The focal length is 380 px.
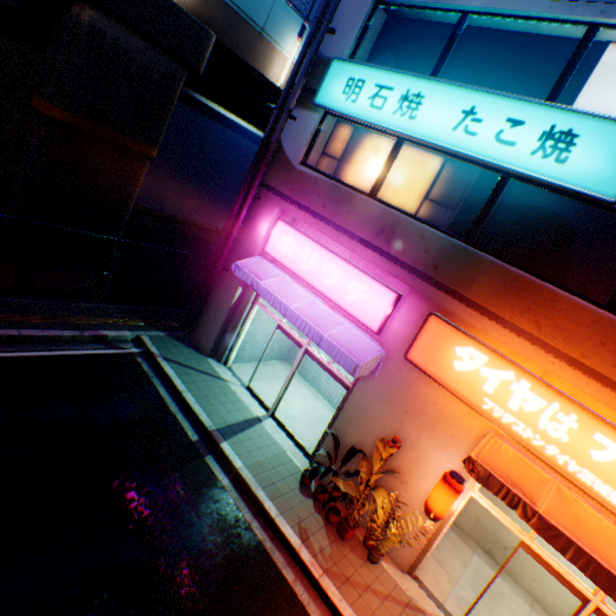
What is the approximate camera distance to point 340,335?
9.20 m

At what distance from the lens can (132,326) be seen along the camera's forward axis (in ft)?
40.3

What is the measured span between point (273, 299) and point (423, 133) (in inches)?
216

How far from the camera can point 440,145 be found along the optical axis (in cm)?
795

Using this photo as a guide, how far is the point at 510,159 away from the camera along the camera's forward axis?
23.2 feet

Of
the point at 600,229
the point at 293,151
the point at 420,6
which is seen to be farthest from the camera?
the point at 293,151

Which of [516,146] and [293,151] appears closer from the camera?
[516,146]

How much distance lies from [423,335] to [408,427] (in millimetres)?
2100

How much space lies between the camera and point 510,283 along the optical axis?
708 cm

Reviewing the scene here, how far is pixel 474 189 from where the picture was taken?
820cm

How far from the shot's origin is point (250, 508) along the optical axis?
8421mm

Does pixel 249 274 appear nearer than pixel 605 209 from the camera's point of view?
No

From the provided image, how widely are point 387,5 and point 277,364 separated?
11655 millimetres

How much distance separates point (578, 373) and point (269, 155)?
30.6 feet

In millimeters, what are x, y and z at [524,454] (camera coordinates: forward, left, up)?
(7125, -4110, -2763)

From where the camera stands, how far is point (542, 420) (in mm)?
6755

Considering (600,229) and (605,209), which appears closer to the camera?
(605,209)

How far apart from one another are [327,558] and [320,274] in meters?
6.31

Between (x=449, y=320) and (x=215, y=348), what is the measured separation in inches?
303

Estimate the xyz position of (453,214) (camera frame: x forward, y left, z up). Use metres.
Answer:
(8.47, -3.39, 2.19)

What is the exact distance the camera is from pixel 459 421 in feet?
25.7

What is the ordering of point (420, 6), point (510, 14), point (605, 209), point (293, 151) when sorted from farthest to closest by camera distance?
point (293, 151), point (420, 6), point (510, 14), point (605, 209)

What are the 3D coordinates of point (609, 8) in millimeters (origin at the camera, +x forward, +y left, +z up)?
(6229, -5446, 5404)
